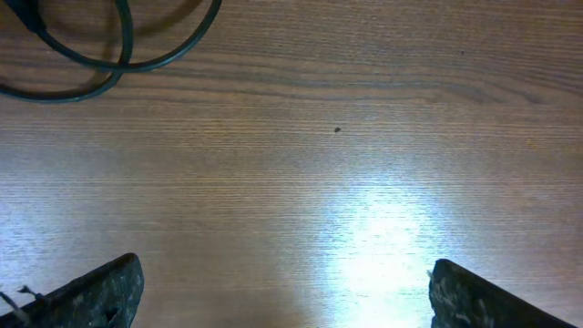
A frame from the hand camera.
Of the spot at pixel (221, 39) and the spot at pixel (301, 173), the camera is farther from the spot at pixel (301, 173).
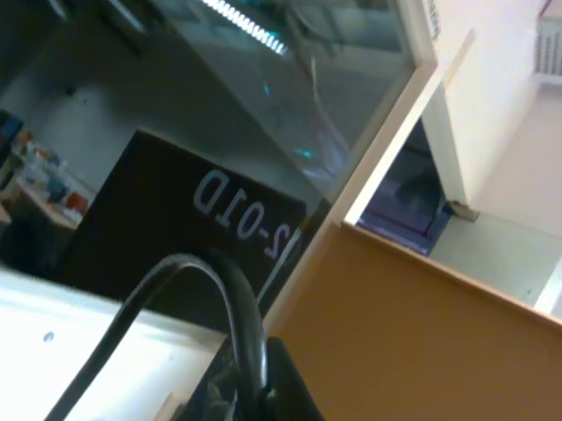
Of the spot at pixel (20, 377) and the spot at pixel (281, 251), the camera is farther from the spot at pixel (281, 251).
